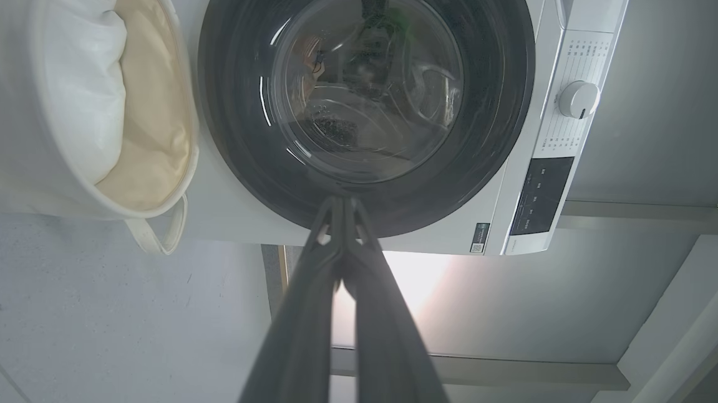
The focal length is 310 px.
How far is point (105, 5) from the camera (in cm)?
41.1
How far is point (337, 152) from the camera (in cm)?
53.8
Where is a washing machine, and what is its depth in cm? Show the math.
Position in the image: (399, 71)
Edges: (198, 99), (596, 105)
Span in the image = sqrt((596 - 198)^2 + (105 - 99)^2) = 398 px
Physical span ≈ 60.5 cm
Depth = focal length * physical span / span in the image = 310 * 60.5 / 398 = 47.1 cm
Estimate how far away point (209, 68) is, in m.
0.447
